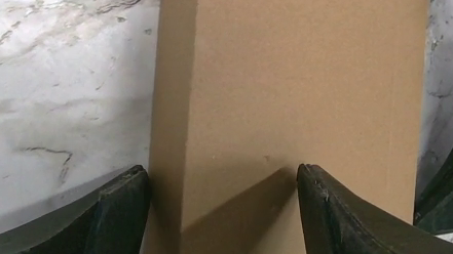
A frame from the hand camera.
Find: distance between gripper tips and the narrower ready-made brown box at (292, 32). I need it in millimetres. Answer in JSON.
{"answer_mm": 59}
